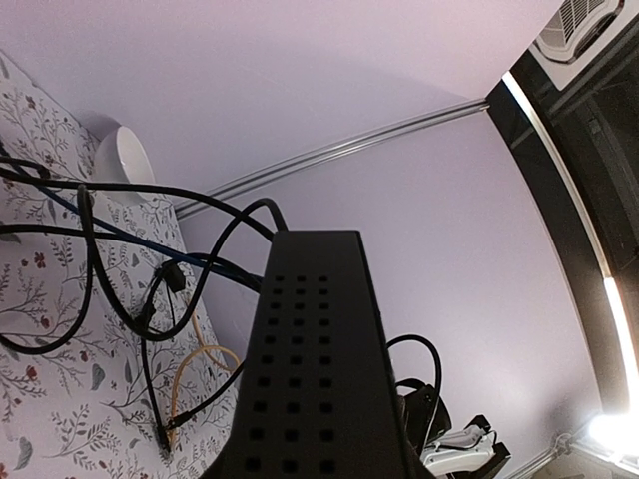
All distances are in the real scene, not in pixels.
Distance between pixel x=420, y=196 and pixel x=581, y=376 please
Answer:
approx. 75.8 cm
Distance between pixel x=247, y=260 and pixel x=375, y=205 please
Answer:
approx. 35.1 cm
Distance between pixel x=334, y=177 and pixel x=592, y=199 please
Answer:
approx. 223.5 cm
